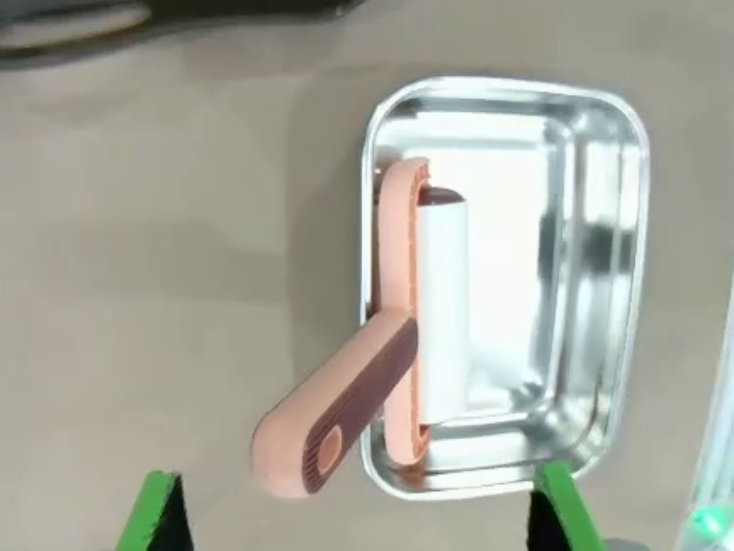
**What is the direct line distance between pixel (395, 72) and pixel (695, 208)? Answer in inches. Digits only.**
7.6

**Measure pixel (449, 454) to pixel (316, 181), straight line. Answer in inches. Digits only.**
5.9

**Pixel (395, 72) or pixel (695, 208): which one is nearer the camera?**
pixel (395, 72)

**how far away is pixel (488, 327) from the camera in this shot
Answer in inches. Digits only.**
12.6

